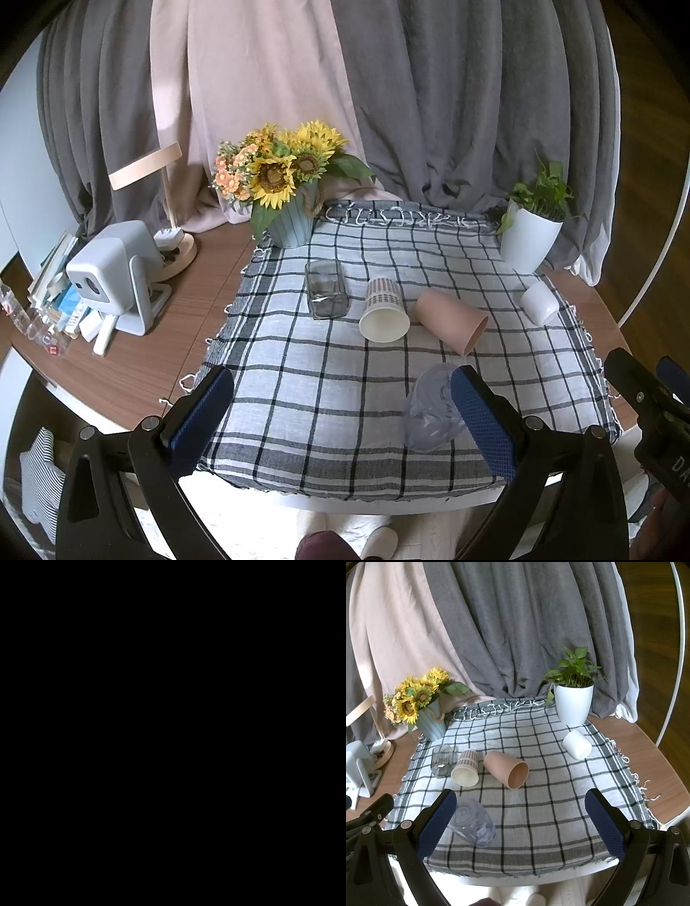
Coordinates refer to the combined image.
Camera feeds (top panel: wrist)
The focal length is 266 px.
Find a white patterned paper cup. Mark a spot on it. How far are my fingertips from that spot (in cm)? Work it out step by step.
Where the fingertips would meet: at (341, 361), depth ≈ 13.1 cm
White patterned paper cup: at (384, 310), depth ≈ 37.2 cm
Ahead = object depth − fingertip depth = 37.2 − 13.1 = 24.1 cm
Right of the fingertips ≈ 6.0 cm
Down from the fingertips ≈ -0.9 cm
Straight-line distance = √(ahead² + right² + down²) = √(24.1² + 6.0² + (-0.9)²) = 24.9 cm
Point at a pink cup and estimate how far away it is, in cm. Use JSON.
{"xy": [451, 319], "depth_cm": 36.0}
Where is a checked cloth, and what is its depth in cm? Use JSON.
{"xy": [301, 388], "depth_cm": 34.8}
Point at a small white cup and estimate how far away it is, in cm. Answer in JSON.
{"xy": [539, 302], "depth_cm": 38.7}
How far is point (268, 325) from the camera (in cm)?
42.9
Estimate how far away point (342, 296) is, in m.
0.414
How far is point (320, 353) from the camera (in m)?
0.390
